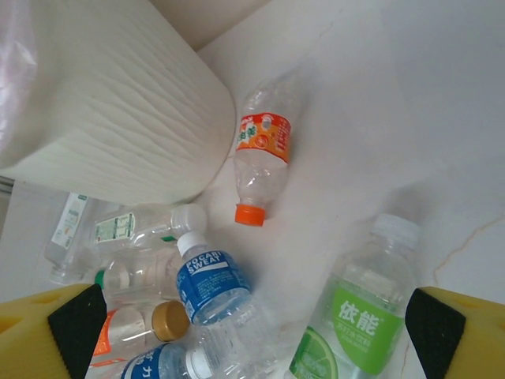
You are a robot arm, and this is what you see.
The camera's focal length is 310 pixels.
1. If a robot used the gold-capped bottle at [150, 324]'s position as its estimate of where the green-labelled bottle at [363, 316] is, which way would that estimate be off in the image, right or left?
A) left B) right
A
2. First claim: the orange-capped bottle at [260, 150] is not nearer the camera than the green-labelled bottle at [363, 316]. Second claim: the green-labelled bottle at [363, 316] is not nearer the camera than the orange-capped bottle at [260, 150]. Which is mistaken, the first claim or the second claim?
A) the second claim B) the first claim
A
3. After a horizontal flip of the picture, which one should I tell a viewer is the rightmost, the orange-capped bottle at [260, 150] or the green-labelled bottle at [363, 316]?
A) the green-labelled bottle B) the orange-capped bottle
B
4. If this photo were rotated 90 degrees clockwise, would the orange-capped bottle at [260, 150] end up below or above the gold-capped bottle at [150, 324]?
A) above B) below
B
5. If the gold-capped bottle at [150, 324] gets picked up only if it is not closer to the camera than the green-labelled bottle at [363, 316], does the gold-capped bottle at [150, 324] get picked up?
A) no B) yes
B
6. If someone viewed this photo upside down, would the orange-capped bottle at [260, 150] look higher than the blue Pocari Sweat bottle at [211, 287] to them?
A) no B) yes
A
